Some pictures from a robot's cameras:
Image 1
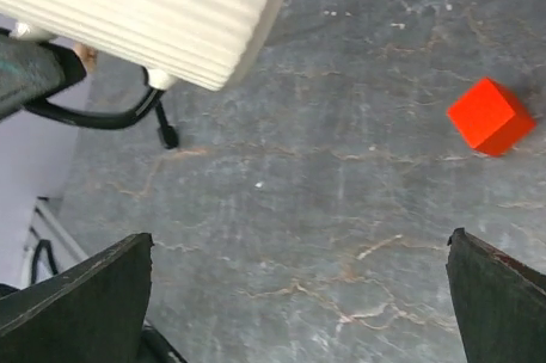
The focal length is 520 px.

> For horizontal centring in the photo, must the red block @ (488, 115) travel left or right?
Left
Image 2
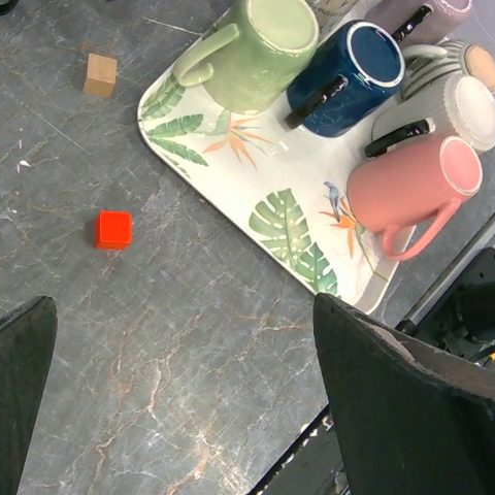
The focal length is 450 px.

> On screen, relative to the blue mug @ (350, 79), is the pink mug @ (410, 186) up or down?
Down
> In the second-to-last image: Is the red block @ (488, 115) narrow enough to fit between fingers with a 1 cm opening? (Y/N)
N
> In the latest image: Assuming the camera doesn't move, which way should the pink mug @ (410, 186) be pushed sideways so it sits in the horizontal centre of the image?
Left
